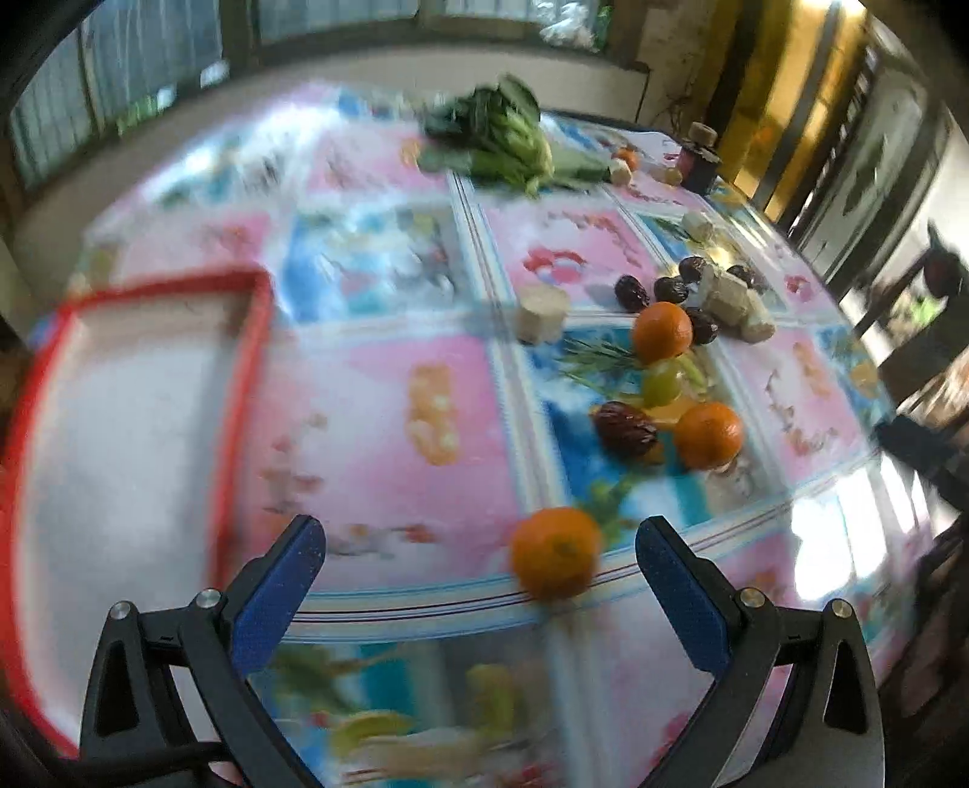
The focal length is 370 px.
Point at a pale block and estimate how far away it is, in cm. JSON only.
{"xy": [541, 313], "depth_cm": 16.9}
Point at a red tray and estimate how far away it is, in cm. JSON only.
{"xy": [243, 388], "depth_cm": 13.5}
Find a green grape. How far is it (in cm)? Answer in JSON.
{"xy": [664, 382], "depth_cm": 16.2}
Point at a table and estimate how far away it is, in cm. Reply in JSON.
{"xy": [388, 425], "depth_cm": 15.8}
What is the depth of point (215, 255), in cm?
19.7
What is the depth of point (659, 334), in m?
0.166
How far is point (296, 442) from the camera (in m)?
0.150
